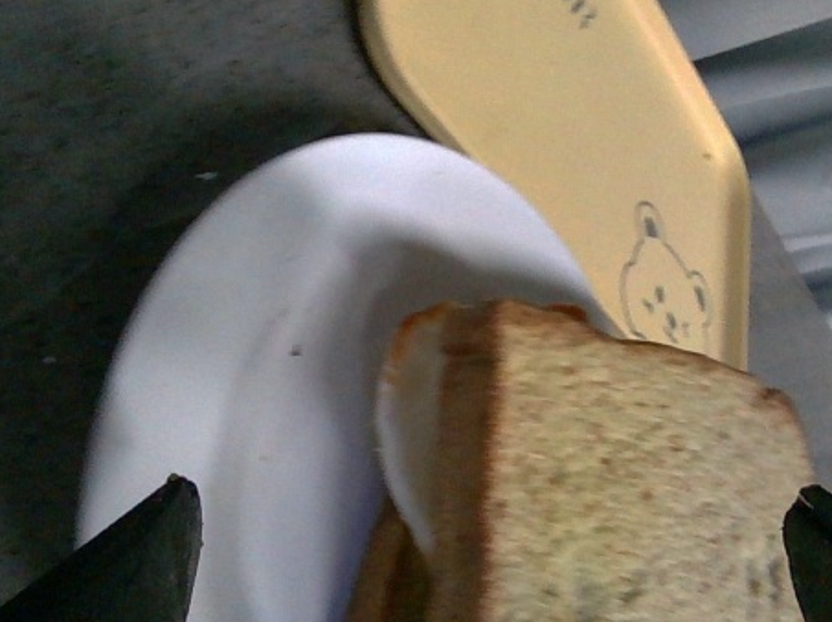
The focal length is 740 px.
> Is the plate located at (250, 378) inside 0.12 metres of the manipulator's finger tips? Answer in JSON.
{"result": true}
